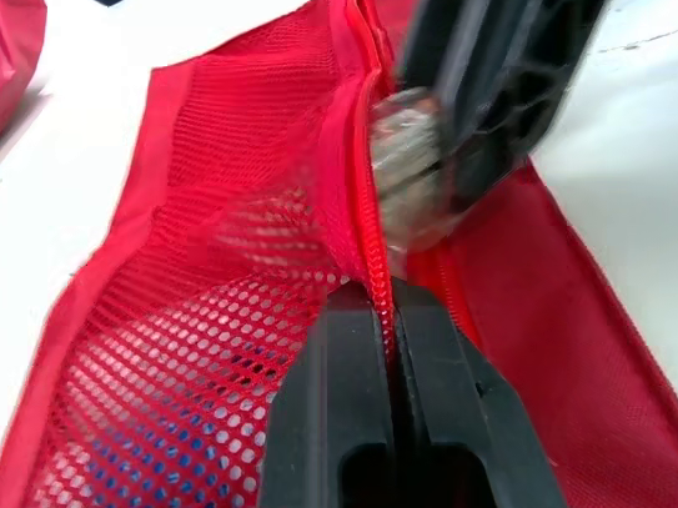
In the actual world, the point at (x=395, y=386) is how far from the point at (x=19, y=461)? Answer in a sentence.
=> Between the point at (x=395, y=386) and the point at (x=19, y=461), the distance is 12.1 cm.
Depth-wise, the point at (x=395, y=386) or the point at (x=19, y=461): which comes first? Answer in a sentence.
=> Checking the point at (x=395, y=386) against the point at (x=19, y=461), the one with less depth is the point at (x=395, y=386).
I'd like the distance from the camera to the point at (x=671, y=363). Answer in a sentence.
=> The point at (x=671, y=363) is at a depth of 9.9 cm.
